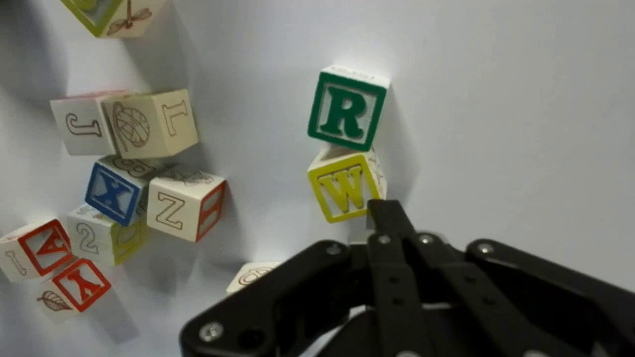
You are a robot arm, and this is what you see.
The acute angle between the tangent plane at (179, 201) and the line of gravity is 87°.
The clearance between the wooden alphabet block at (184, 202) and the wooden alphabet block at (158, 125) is 1.2 centimetres.
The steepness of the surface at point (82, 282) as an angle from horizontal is 88°.
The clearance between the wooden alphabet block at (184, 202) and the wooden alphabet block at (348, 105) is 7.0 centimetres.
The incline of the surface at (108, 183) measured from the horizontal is 4°.
